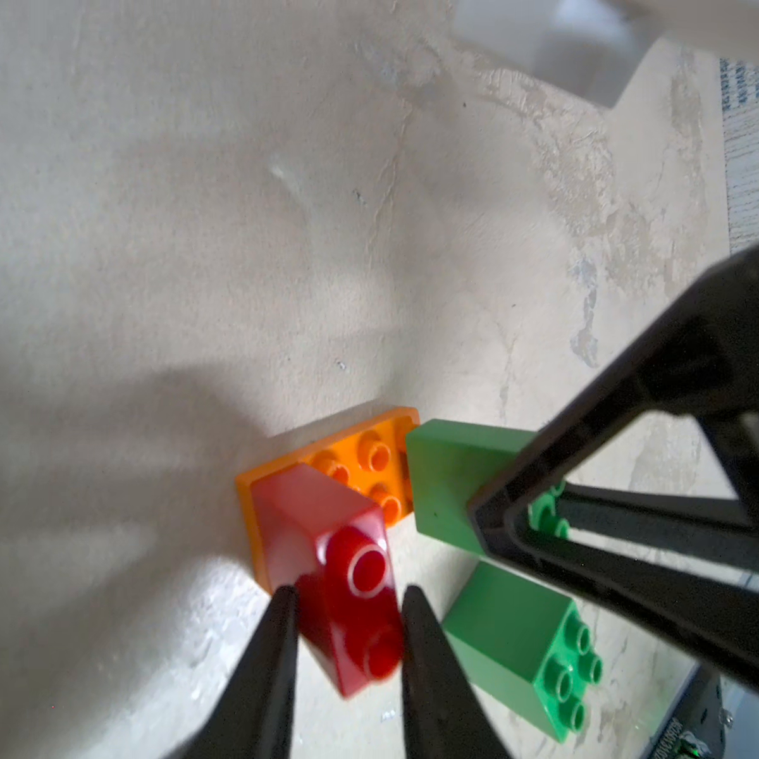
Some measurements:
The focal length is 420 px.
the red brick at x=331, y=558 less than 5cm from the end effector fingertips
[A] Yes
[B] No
A
